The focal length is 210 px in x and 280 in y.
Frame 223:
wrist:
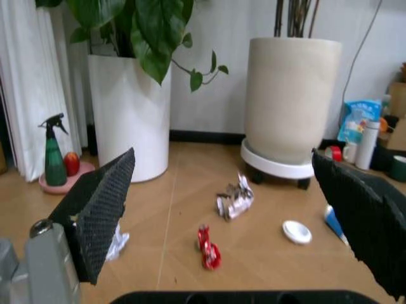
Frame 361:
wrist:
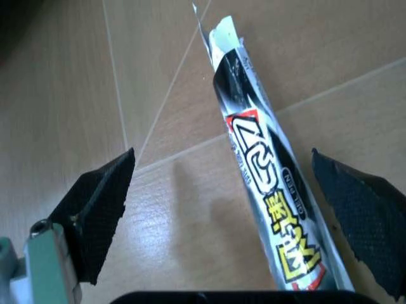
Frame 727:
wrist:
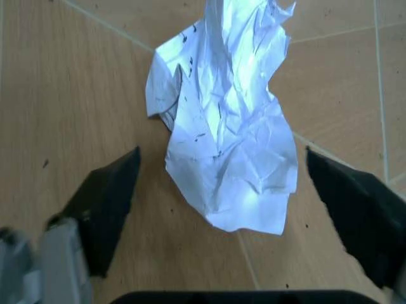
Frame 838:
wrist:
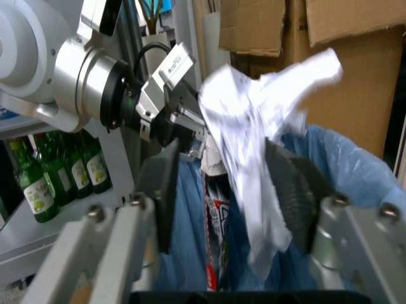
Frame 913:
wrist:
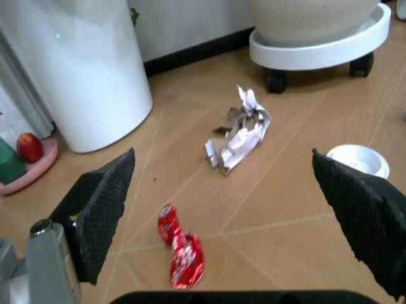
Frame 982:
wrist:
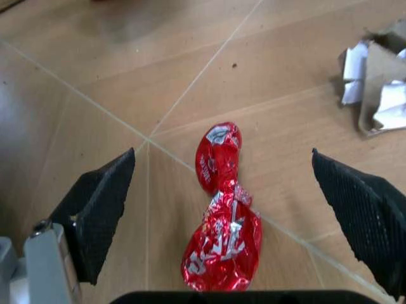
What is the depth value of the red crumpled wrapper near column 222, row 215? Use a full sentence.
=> The red crumpled wrapper near column 222, row 215 appears at a camera distance of 6.3 inches.
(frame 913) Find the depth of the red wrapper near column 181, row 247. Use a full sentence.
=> Seen from the camera, the red wrapper near column 181, row 247 lies at a depth of 13.3 inches.
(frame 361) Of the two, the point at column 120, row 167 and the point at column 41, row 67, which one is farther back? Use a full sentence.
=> Depth comparison of the point at column 120, row 167 and the point at column 41, row 67: the farther is the point at column 41, row 67.
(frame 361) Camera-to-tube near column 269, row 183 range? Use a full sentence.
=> The depth of the tube near column 269, row 183 is 5.0 inches.
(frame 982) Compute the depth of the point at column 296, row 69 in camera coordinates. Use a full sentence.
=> The camera is separated from the point at column 296, row 69 by 11.6 inches.
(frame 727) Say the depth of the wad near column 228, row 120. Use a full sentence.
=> Relative to the camera, the wad near column 228, row 120 sits at a depth of 6.0 inches.
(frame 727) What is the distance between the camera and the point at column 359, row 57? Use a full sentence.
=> The image puts the point at column 359, row 57 at a depth of 10.0 inches.
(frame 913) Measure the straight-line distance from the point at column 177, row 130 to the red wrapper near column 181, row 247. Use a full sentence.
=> The direct distance between the point at column 177, row 130 and the red wrapper near column 181, row 247 works out to 14.7 inches.
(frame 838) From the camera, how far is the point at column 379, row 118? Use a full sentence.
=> The distance from the camera to the point at column 379, row 118 is 25.6 inches.
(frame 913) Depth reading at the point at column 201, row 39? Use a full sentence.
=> The camera is separated from the point at column 201, row 39 by 41.2 inches.
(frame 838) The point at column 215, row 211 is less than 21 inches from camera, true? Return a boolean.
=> true
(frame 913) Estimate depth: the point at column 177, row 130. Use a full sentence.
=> The distance from the camera to the point at column 177, row 130 is 26.2 inches.
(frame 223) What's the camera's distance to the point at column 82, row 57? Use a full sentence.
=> The camera depth at the point at column 82, row 57 is 45.9 inches.
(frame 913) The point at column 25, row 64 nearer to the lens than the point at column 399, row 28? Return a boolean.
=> true
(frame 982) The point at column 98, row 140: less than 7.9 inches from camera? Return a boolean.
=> false
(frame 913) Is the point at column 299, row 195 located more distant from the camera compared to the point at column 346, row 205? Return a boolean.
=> true
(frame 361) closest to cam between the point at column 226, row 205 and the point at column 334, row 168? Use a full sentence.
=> Of the point at column 334, row 168 and the point at column 226, row 205, the one nearer the lens is the point at column 334, row 168.
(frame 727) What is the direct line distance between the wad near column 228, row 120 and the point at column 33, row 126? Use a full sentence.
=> From the wad near column 228, row 120 to the point at column 33, row 126 it is 5.7 inches.
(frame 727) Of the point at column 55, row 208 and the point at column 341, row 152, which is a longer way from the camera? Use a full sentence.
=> In terms of distance to the camera, between the point at column 55, row 208 and the point at column 341, row 152 the larger belongs to the point at column 341, row 152.
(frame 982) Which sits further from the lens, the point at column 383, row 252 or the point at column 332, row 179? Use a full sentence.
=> Between the point at column 332, row 179 and the point at column 383, row 252, the greater distance from the camera belongs to the point at column 332, row 179.
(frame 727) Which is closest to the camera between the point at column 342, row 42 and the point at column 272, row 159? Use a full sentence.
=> Between the point at column 272, row 159 and the point at column 342, row 42, the nearer to the camera turns out to be the point at column 272, row 159.
